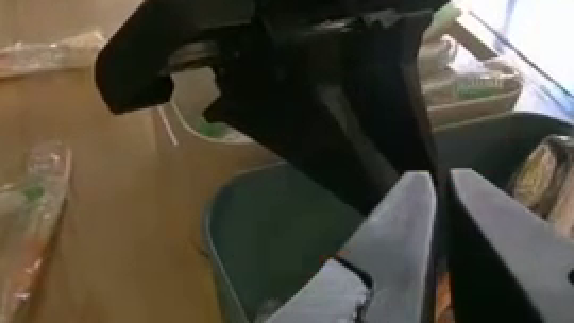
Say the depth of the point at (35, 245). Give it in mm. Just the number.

362

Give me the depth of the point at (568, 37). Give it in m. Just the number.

2.447

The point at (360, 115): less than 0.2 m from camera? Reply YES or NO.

NO.

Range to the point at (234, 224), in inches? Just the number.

11.6

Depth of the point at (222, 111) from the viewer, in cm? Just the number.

27.3

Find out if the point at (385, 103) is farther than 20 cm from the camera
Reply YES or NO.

YES.

